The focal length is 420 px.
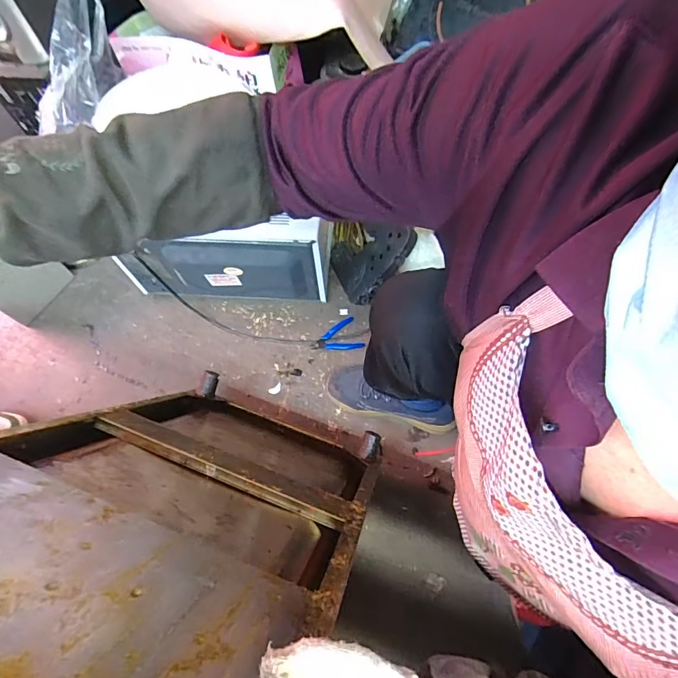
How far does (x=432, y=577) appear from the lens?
0.794 metres

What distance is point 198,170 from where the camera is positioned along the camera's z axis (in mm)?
332

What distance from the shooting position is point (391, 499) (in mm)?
858

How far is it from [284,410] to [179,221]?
0.635 metres

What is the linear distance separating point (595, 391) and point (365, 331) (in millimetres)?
810

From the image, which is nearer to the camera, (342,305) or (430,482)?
(430,482)

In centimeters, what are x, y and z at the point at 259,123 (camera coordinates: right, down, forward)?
(-6.3, -17.2, 33.9)

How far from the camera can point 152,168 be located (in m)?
0.322

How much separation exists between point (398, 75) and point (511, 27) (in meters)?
0.075

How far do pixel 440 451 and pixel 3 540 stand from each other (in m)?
0.750

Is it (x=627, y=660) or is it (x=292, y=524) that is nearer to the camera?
(x=627, y=660)

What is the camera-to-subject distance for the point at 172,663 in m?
0.252

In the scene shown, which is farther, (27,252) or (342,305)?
(342,305)

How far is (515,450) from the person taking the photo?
252 mm

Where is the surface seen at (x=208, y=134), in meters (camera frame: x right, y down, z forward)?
(-0.100, -0.156, 0.326)

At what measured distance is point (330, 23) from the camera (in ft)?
2.329

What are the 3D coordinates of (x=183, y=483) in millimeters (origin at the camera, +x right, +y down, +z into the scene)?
(-187, 174, 510)

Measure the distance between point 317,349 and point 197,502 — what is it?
0.555m

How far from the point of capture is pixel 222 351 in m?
1.012

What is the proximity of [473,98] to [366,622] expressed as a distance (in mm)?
829

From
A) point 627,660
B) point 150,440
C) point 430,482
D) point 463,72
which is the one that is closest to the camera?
point 463,72

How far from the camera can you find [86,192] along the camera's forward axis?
314mm

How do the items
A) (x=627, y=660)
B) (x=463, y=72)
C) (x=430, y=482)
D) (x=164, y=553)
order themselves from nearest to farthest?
(x=463, y=72) → (x=627, y=660) → (x=164, y=553) → (x=430, y=482)
